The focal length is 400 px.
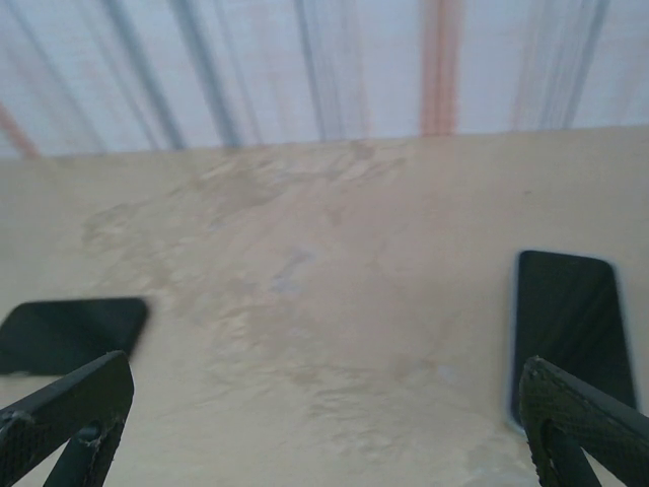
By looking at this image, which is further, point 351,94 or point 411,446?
point 351,94

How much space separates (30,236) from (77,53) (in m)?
0.232

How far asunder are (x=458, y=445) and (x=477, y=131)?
353mm

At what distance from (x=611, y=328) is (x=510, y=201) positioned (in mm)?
151

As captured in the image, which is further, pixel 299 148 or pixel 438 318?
pixel 299 148

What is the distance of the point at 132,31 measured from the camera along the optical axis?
17.88 inches

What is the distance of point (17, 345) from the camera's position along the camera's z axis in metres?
0.360

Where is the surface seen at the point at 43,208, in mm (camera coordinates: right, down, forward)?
(-368, -43, 522)

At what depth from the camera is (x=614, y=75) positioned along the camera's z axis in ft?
1.313

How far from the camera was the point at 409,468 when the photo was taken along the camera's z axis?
248mm

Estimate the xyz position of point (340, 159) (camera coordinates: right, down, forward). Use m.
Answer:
(0.022, -0.098, 0.482)

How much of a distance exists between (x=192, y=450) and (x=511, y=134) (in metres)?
0.449

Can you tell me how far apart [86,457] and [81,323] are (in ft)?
1.094

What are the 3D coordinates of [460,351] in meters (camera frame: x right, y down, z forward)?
(0.102, 0.081, 0.293)

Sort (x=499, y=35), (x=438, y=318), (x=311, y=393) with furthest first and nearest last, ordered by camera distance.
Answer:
(x=499, y=35)
(x=438, y=318)
(x=311, y=393)

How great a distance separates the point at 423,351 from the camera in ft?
0.978

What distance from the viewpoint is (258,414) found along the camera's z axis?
288 mm

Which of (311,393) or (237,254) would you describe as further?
(237,254)

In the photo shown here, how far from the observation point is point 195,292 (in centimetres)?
37.8

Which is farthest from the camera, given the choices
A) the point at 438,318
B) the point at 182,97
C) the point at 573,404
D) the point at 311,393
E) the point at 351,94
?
the point at 182,97

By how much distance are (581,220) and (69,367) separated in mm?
464

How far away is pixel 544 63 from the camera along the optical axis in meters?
0.403

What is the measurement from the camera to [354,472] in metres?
0.251
